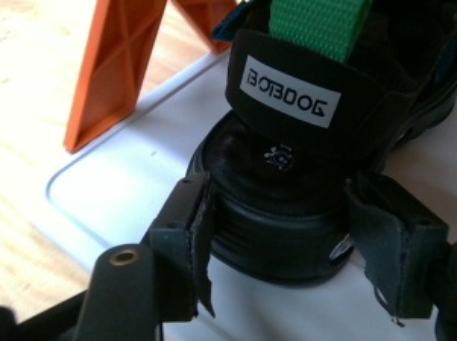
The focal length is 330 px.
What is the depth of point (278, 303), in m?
0.12
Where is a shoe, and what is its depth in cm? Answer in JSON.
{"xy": [398, 97], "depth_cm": 9.5}
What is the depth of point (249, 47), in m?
0.09
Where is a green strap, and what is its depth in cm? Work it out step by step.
Position in the image: (318, 17)
Endpoints: (271, 26), (362, 26)
Size in the image = 362 − 271 = 91 px
True size ≈ 2.5 cm
Depth = focal length × true size / size in the image = 330 × 2.5 / 91 = 9.1 cm
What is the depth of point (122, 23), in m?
0.14
